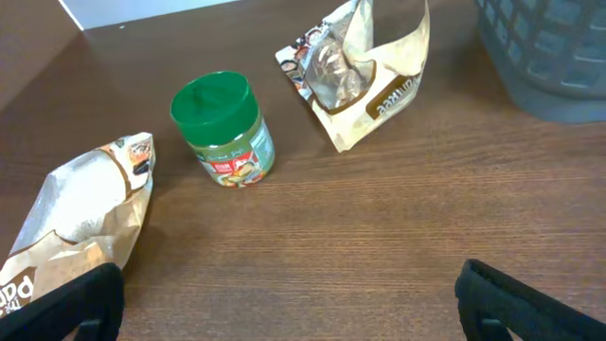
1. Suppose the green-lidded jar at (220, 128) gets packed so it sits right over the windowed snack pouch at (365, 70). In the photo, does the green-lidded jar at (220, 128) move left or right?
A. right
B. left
A.
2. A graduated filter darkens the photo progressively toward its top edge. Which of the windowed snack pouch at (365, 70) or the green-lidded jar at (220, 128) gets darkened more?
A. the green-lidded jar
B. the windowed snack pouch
B.
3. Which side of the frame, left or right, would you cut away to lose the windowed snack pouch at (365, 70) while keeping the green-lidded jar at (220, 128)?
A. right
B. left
A.
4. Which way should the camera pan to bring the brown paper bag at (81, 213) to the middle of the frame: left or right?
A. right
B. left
B.
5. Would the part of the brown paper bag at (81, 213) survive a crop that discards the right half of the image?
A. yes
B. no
A.
